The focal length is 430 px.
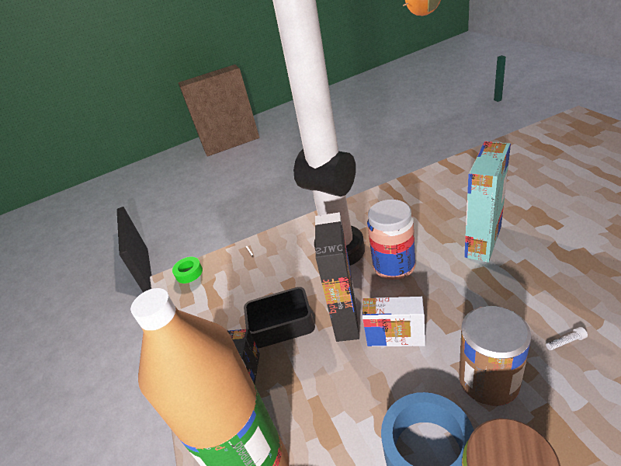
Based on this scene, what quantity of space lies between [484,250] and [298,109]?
14.86 inches

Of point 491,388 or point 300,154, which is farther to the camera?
point 300,154

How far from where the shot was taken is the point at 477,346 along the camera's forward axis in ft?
1.583

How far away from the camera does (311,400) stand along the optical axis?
23.19 inches

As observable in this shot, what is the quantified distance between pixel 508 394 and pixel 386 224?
27.7 cm

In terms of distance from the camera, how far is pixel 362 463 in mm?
514

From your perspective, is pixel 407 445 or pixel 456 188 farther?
pixel 456 188

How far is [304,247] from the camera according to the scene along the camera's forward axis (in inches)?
33.04

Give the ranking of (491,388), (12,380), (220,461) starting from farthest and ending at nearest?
1. (12,380)
2. (491,388)
3. (220,461)

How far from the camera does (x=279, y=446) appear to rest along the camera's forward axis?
49.7 centimetres

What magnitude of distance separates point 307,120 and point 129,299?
193.2 centimetres

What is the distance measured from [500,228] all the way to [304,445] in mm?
499

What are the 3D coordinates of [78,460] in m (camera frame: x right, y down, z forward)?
(-0.859, 0.842, 1.596)

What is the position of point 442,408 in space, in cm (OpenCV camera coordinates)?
(15.4, 20.5, 50.1)

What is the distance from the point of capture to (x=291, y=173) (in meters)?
2.899

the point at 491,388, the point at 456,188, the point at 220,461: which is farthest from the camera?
the point at 456,188

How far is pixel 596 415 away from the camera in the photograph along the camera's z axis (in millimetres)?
506

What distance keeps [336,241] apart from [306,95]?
0.207 meters

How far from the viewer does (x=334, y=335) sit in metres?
0.645

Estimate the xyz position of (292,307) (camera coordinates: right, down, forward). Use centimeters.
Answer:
(-3.1, 12.4, 72.2)

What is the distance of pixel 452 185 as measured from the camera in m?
0.904

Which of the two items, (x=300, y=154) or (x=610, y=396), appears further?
(x=300, y=154)

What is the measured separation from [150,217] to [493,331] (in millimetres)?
2643
